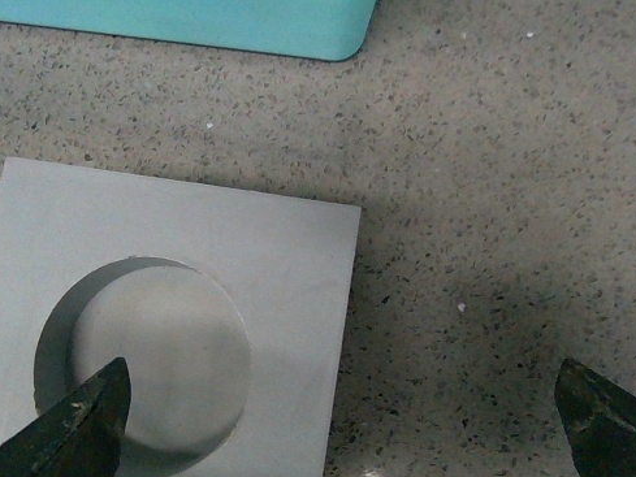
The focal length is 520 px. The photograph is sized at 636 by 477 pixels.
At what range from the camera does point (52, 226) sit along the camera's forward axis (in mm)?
121

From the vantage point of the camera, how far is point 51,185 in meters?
0.123

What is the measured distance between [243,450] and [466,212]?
129mm

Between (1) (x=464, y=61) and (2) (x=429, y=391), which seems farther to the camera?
(1) (x=464, y=61)

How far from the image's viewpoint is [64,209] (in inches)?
4.81

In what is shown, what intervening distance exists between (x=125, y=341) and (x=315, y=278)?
51 mm

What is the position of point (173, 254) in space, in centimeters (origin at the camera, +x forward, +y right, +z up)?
(12.0, -3.4, -0.4)

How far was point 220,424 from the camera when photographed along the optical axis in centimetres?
11.9

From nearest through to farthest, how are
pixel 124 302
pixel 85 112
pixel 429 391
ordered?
pixel 124 302, pixel 429 391, pixel 85 112

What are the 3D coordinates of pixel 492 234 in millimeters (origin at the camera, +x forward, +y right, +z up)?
(200, 66, 1)

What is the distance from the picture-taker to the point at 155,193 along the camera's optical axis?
12.4cm

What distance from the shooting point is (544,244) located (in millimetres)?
199

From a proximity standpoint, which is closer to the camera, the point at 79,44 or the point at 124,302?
the point at 124,302

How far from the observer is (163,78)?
21.2cm

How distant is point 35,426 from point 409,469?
142 mm

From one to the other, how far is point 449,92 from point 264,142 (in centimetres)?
7.6

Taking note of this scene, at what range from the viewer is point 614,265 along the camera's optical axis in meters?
0.198

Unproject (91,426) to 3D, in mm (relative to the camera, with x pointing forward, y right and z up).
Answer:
(79, -36, -30)

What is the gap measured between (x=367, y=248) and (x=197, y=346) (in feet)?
0.297

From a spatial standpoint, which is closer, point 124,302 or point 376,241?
point 124,302

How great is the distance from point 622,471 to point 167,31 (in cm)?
20.0

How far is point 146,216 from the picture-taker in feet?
0.402

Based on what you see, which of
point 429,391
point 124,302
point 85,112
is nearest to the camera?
point 124,302
